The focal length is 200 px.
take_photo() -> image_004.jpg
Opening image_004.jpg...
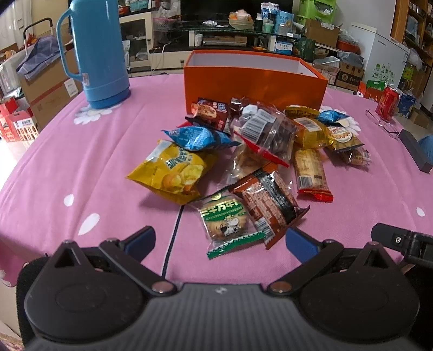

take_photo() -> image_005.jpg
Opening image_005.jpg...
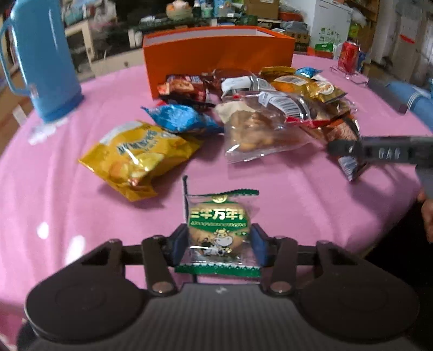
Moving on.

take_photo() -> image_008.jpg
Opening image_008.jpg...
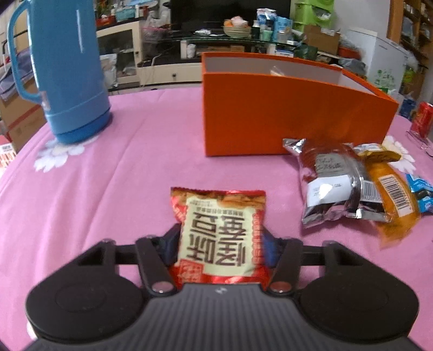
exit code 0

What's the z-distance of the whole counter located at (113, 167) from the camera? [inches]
9.0 in from the camera.
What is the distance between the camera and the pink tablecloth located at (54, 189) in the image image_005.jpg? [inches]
Approximately 7.5 in.
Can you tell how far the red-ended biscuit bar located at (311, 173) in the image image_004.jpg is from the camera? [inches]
It's about 10.2 in away.
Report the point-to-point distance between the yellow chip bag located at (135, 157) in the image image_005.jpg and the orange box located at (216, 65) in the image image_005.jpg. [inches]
About 9.3 in, straight-line.
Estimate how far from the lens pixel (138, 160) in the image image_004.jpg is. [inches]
Approximately 11.4 in.
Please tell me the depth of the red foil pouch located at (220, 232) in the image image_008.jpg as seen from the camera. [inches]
Maybe 5.1 in.
